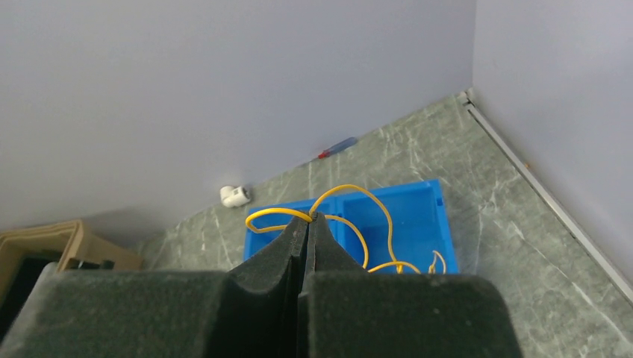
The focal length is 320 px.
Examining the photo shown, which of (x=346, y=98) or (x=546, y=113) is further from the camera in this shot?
(x=346, y=98)

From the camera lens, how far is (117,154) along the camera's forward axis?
22.04 inches

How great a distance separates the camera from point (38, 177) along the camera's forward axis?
1.826ft

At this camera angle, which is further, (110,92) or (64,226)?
(64,226)

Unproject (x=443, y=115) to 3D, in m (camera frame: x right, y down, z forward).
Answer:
(0.241, -0.122, 0.642)

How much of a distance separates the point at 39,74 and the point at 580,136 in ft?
2.357

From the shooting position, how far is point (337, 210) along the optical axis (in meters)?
0.487

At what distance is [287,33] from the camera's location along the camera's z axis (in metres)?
0.473

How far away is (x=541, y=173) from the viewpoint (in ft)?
1.781

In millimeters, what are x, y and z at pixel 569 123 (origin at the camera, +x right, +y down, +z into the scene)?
(329, -72, 426)

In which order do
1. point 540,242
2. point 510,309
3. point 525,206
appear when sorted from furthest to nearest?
point 525,206, point 540,242, point 510,309

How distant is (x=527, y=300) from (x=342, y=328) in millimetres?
528

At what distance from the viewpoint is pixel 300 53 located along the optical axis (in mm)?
504

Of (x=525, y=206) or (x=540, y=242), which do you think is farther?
(x=525, y=206)

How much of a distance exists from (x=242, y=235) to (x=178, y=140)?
0.222 metres

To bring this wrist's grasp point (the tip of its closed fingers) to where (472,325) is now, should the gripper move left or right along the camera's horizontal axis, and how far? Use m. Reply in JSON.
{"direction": "right", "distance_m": 0.020}

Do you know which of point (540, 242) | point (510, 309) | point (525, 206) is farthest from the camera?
point (525, 206)

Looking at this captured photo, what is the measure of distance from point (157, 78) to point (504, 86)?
554 millimetres

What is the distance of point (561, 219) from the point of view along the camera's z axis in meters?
0.486

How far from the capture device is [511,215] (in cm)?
50.8

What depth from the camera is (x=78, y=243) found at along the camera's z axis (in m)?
0.545

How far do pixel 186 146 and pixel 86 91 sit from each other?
0.557 feet

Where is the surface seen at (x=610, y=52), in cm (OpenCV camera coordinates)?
(29.3, -12.7, 32.5)

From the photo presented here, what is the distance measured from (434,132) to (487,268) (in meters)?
0.270

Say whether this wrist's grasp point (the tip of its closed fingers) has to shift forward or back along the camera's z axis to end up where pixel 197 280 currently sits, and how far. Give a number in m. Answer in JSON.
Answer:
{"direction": "back", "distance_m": 0.116}

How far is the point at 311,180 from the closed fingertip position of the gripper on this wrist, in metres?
0.519

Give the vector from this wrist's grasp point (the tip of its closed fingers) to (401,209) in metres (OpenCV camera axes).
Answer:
(0.130, 0.032, 0.358)
